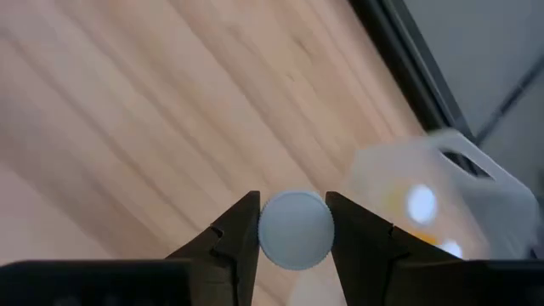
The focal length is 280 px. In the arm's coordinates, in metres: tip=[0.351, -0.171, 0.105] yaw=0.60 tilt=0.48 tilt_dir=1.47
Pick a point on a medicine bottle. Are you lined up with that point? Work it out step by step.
Medicine bottle: at (296, 229)
Spot straight below the gripper: (296, 201)
Gap right in the picture ≈ -0.007 m
Gap up in the picture ≈ -0.007 m
Picture right, in the arm's axes = (cos(yaw), sin(yaw)) = (cos(0.60), sin(0.60)) = (0.825, 0.565)
Picture up, in the arm's axes = (-sin(yaw), cos(yaw)) = (-0.565, 0.825)
Move = gap right × picture right + gap up × picture up = -0.007 × (0.825, 0.565) + (-0.007) × (-0.565, 0.825) = (-0.002, -0.010) m
Target = tip + move = (0.351, -0.171) + (-0.002, -0.010) = (0.349, -0.181) m
Distance to move = √((-0.002)² + (-0.010)²) = 0.010 m
Lined up (within 0.02 m)? 0.010 < 0.02, so yes
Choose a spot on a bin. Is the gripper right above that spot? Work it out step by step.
Bin: at (442, 200)
Spot straight below the gripper: (296, 201)
Gap right in the picture ≈ 0.230 m
Gap up in the picture ≈ -0.030 m
Picture right, in the arm's axes = (cos(yaw), sin(yaw)) = (cos(0.60), sin(0.60)) = (0.825, 0.565)
Picture up, in the arm's axes = (-sin(yaw), cos(yaw)) = (-0.565, 0.825)
Move = gap right × picture right + gap up × picture up = 0.230 × (0.825, 0.565) + (-0.030) × (-0.565, 0.825) = (0.207, 0.105) m
Target = tip + move = (0.351, -0.171) + (0.207, 0.105) = (0.558, -0.066) m
Distance to move = √(0.207² + 0.105²) = 0.232 m
Lined up (within 0.02 m)? 0.232 ≥ 0.02, so no
